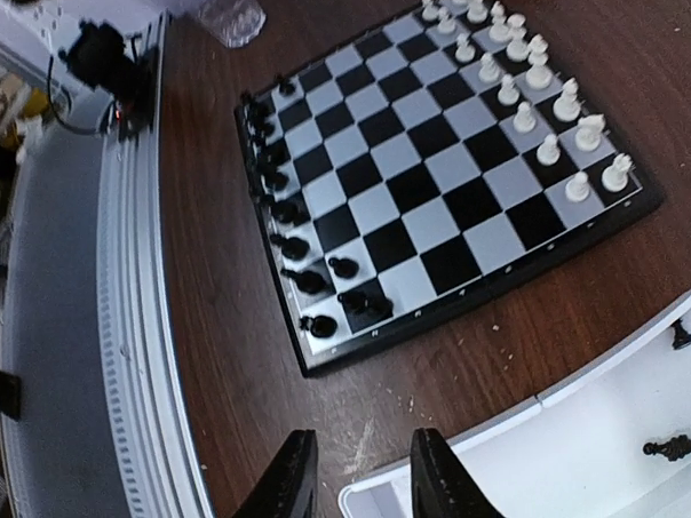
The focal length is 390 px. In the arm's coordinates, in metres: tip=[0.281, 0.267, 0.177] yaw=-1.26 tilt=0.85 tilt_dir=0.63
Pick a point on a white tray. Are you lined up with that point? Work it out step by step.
White tray: pixel (627, 415)
Going straight down, the gripper lands at: (450, 408)
Error right in the picture ≈ 0.117 m
Error up in the picture ≈ -0.020 m
Picture right, in the arm's axes = (cos(yaw), sin(yaw)) = (cos(-1.26), sin(-1.26)) = (0.306, -0.952)
Picture up, in the arm's axes = (-sin(yaw), cos(yaw)) = (0.952, 0.306)
Move = error right * picture right + error up * picture up = 0.117 * (0.306, -0.952) + (-0.020) * (0.952, 0.306) = (0.017, -0.118) m
New position = tip + move = (0.281, 0.267) + (0.017, -0.118) = (0.298, 0.149) m
Length of the move = sqrt(0.017^2 + (-0.118)^2) = 0.119 m
Lined up (within 0.02 m)? 0.119 >= 0.02, so no
